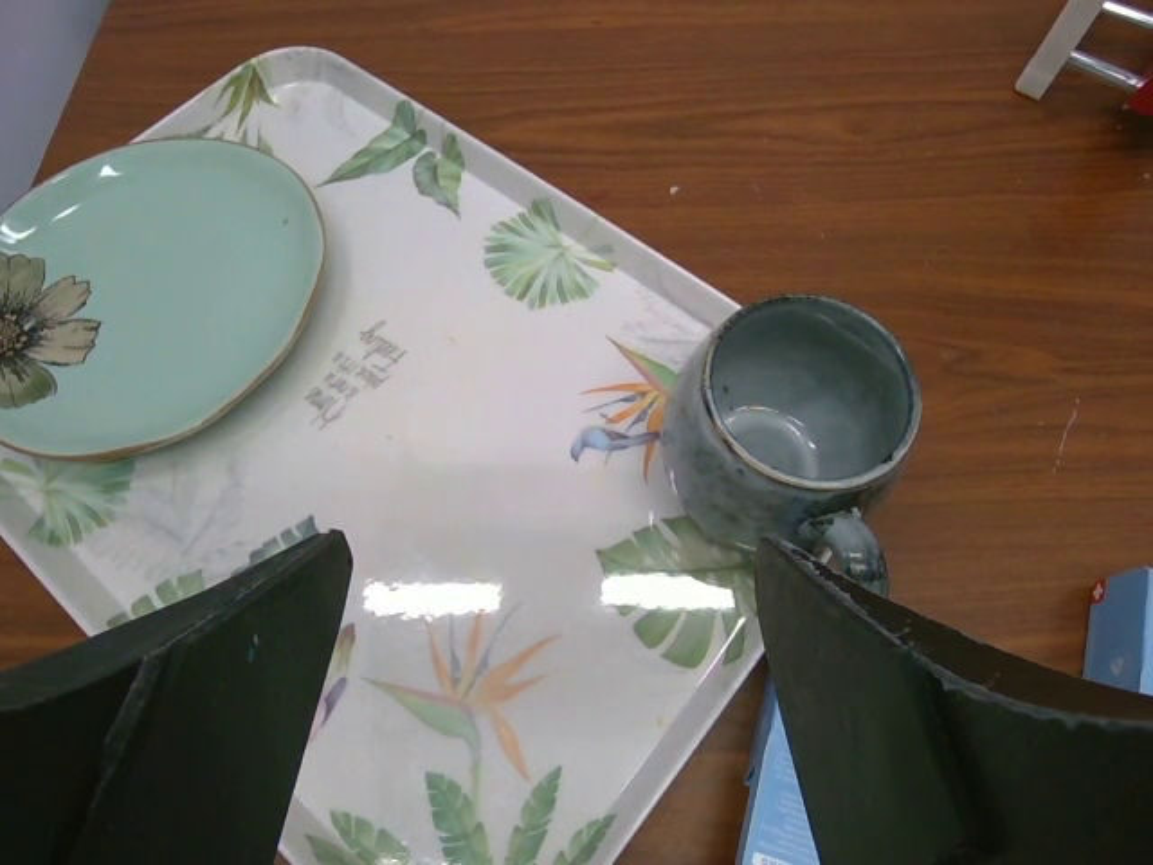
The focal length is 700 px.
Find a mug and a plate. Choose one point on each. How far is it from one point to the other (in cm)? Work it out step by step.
Mug: at (795, 406), depth ≈ 32.3 cm
Plate: at (163, 262), depth ≈ 37.8 cm
Offset in the image plane ≈ 33.7 cm
Depth offset = 37.8 - 32.3 = 5.5 cm
Distance = sqrt(offset in the image plane^2 + depth offset^2) = sqrt(33.7^2 + 5.5^2) = 34.1 cm
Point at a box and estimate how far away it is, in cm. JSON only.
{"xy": [1119, 644], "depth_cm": 27.8}
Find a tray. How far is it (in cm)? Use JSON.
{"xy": [550, 638], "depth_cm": 30.3}
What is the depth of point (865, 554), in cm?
23.6
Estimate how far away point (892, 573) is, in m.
0.32
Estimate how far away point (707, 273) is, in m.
0.38
